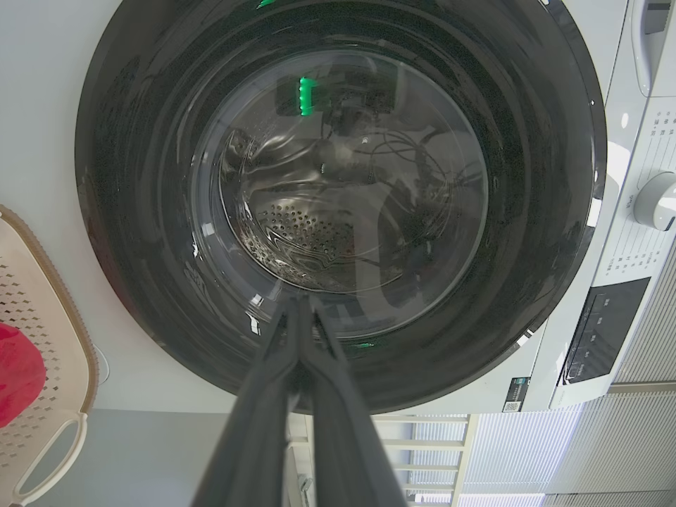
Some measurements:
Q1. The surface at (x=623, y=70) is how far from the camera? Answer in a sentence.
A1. It's about 273mm away.

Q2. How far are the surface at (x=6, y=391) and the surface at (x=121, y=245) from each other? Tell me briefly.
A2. About 160mm.

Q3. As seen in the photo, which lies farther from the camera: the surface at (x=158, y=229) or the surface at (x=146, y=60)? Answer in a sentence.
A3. The surface at (x=158, y=229) is deeper.

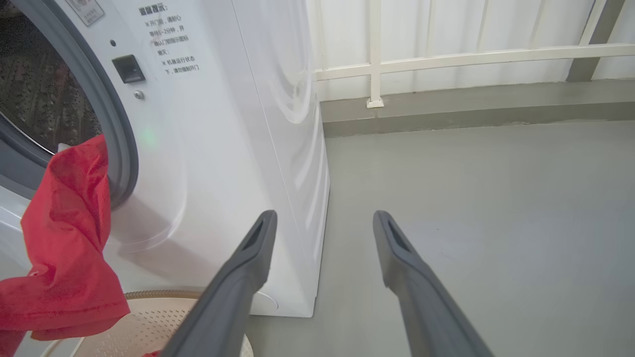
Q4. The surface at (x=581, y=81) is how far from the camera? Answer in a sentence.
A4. It's about 943mm away.

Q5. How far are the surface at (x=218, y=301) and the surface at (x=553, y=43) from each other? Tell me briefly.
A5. About 1294mm.

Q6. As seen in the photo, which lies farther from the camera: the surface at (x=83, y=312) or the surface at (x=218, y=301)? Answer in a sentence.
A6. The surface at (x=83, y=312) is deeper.

